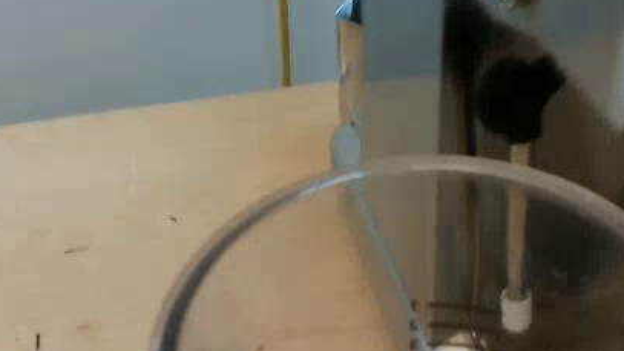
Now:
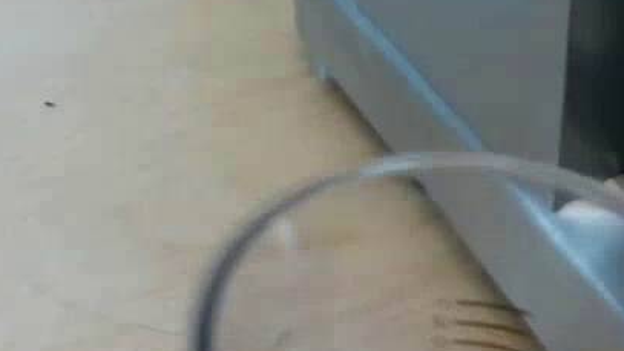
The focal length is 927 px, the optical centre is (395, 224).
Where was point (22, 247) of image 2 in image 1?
[150, 316]
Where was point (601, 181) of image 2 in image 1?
[455, 333]
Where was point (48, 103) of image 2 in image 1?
[172, 218]
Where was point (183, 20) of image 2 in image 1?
[264, 161]
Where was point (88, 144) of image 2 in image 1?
[193, 250]
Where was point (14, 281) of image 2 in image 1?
[144, 337]
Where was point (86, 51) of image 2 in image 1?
[200, 179]
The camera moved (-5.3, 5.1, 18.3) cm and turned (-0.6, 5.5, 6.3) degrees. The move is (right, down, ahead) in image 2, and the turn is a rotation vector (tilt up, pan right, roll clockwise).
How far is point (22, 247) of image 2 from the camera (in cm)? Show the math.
Same point in image 1: (150, 316)
Lens distortion: small
Without the rotation = (150, 316) rotated by (0.6, -5.5, -6.3) degrees = (64, 341)
Shift in y = 341 - 247 = 94 px
Pixels from centre = 341 - 224 = 117 px
Depth = (focal length * move down - pixels from centre * move ahead) / shift = (927 * 5.1 - 117 * 18.3) / 94 = (4727.7 - 2141.1) / 94 = 2586.6 / 94 = 27.5 cm
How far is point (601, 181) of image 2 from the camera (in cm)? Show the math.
Same point in image 1: (455, 333)
Lens distortion: small
Without the rotation = (455, 333) rotated by (0.6, -5.5, -6.3) degrees = (377, 321)
Shift in x = 377 - 601 = -224 px
Pixels from centre = 377 - 395 = -18 px
Depth = (focal length * move right - pixels from centre * move ahead) / shift = (927 * (-5.3) - (-18) * 18.3) / (-224) = (-4913.1 - (-329.4)) / (-224) = -4583.7 / (-224) = 20.5 cm
